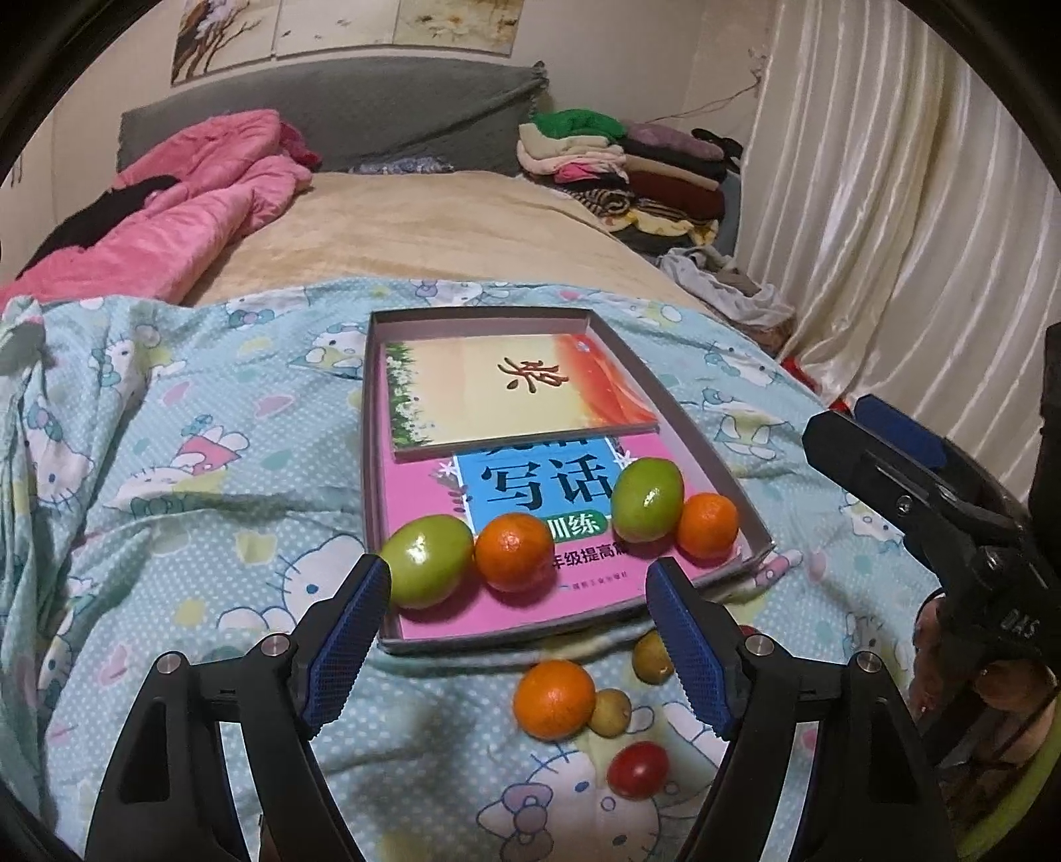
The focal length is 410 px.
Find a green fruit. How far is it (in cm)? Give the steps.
Position in the image: (650, 489)
Endpoints: (647, 457), (647, 542)
Size in the image = 542 - 457 = 85 px
Real size: about 4.9 cm
Depth = focal length * real size / size in the image = 410 * 4.9 / 85 = 23.6 cm
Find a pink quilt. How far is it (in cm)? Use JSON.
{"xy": [237, 169], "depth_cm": 83.4}
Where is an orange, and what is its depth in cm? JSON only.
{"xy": [554, 698], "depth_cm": 14.9}
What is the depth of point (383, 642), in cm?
14.7
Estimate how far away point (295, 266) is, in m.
0.474
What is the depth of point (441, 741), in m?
0.143
